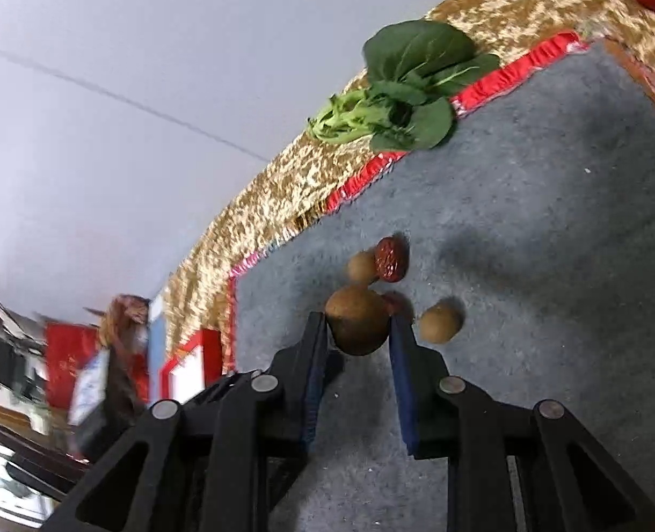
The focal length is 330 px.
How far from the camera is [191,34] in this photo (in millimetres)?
233

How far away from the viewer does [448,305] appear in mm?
174

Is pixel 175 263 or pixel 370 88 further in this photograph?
pixel 175 263

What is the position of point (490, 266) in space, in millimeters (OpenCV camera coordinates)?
(84, 1, 157)

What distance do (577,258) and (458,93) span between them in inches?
5.14

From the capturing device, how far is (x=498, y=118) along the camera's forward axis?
0.15m

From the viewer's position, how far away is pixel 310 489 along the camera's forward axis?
0.22 metres

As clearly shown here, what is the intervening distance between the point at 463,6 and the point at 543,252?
8.50 inches

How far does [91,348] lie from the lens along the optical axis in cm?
84.0

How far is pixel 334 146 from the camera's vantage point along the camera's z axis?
29.4 cm

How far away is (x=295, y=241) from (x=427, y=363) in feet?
0.72

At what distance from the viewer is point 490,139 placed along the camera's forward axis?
0.518 ft

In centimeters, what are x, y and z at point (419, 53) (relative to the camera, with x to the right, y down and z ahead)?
(5.3, -12.8, 16.5)

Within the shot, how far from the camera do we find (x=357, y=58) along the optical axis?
0.28 m

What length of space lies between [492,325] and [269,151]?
32.9 cm

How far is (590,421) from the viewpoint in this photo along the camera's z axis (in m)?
0.10

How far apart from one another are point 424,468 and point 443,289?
105mm

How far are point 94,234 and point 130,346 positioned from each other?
395 millimetres

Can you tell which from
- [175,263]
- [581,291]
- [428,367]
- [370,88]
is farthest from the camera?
[175,263]

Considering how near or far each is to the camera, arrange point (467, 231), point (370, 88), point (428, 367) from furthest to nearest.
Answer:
point (370, 88)
point (467, 231)
point (428, 367)

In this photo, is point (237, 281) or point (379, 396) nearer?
point (379, 396)

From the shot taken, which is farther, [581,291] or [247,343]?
[247,343]

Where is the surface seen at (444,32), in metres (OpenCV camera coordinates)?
(0.066, -0.136, 0.150)
